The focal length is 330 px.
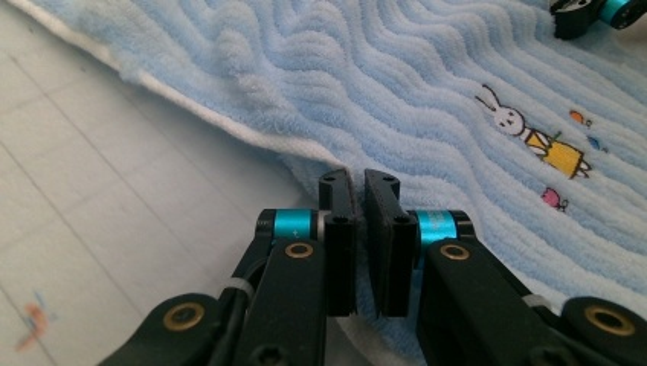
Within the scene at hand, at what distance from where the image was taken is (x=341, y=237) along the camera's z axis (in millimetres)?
75

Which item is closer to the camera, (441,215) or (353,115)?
(441,215)

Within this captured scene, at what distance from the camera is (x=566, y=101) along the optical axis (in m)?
0.172

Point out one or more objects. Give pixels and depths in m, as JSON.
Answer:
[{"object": "towel", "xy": [382, 84], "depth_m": 0.152}]

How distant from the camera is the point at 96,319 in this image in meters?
0.087

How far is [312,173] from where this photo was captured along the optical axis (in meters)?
0.101

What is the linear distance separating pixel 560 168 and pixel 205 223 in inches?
6.04

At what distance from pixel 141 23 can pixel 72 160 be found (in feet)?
0.214

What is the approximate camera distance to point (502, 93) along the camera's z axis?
16.7 centimetres

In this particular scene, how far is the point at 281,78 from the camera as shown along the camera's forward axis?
0.416 feet

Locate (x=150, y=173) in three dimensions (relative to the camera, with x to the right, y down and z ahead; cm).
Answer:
(-5.9, -0.3, 11.1)

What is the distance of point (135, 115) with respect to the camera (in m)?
0.122

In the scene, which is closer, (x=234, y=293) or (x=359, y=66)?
(x=234, y=293)

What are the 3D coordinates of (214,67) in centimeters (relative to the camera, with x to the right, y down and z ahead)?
(-4.0, -4.2, 11.9)

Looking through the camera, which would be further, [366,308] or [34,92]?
[34,92]

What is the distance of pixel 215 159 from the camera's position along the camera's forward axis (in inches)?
4.67

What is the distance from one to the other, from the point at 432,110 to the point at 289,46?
6.7 centimetres

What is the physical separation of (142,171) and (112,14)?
2.88 inches
